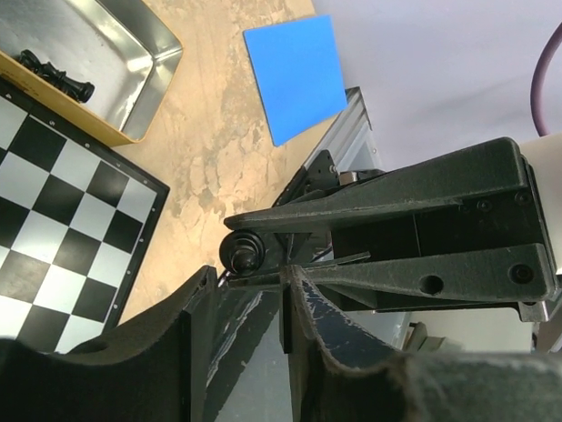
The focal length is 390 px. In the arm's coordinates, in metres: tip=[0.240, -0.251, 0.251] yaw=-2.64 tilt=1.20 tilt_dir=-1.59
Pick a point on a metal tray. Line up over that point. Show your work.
Metal tray: at (87, 26)
Where the gripper would land: (240, 272)
Offset right in the picture ≈ 0.040 m (measured in the arm's xy plane; from this camera angle, the point appears left of the landing spot)
Offset up in the picture ≈ 0.204 m
Picture right, in the arm's axes = (cos(yaw), sin(yaw)) = (cos(-2.64), sin(-2.64)) = (-0.877, -0.481)
Picture up, in the arm's axes = (-sin(yaw), cos(yaw)) = (0.481, -0.877)
Move = offset right × picture right + offset up × picture up = 0.040 × (-0.877, -0.481) + 0.204 × (0.481, -0.877) = (0.063, -0.198) m
Goal = tip + move = (0.240, -0.251) + (0.063, -0.198) = (0.303, -0.449) m
Length of the move = √(0.063² + (-0.198)²) = 0.208 m
Lined up before the move (within 0.02 m)? 0.208 ≥ 0.02, so no
